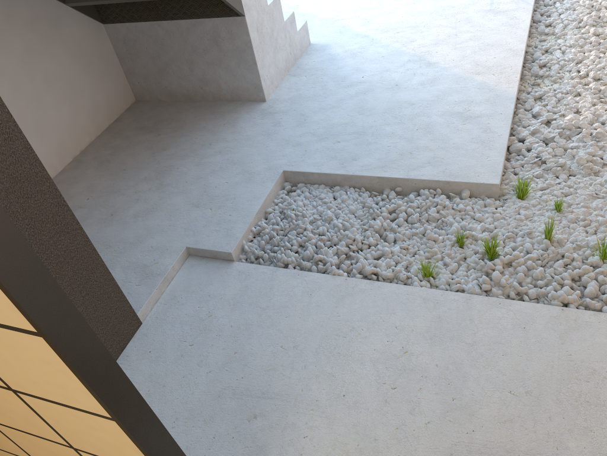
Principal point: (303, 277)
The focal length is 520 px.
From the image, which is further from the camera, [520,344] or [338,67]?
[338,67]

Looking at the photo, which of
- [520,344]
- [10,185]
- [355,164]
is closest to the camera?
[10,185]

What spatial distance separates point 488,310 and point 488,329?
10 cm

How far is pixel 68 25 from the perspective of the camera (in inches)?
135

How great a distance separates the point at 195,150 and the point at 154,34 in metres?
0.94

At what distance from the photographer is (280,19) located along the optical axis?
3.73m

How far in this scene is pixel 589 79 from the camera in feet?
10.9

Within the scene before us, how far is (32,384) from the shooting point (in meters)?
1.00

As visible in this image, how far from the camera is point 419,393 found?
196 cm

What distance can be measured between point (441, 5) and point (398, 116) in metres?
1.76

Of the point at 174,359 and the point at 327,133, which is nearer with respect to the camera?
the point at 174,359

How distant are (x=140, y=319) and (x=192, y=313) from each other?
0.81 feet

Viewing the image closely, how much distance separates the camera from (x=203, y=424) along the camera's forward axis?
2.03 m

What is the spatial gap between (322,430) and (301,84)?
2707 millimetres

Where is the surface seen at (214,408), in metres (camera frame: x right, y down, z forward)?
(-0.35, 0.52, 2.07)

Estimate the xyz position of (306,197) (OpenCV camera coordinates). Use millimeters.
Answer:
(18, -451, 2954)

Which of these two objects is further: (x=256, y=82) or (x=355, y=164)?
(x=256, y=82)

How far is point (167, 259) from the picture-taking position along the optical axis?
268cm

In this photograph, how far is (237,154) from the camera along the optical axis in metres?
3.27

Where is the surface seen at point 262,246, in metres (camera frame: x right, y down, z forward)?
(-0.21, -0.16, 2.72)

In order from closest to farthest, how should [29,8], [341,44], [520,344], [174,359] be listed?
[520,344] < [174,359] < [29,8] < [341,44]

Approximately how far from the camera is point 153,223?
9.58 ft

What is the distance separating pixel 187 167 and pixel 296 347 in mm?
1602
